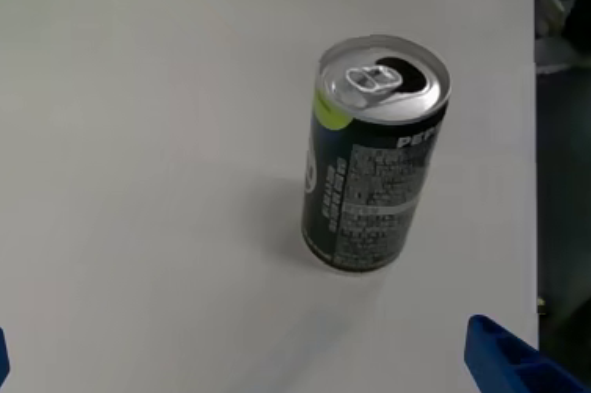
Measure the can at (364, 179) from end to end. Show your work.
Real span: about 11.0 cm
Opposite edges: (346, 271), (393, 37)
Span in the image = sqrt((393 - 346)^2 + (271 - 37)^2) = 239 px
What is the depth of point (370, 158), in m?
0.237
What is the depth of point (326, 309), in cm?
28.4
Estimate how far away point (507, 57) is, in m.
0.406
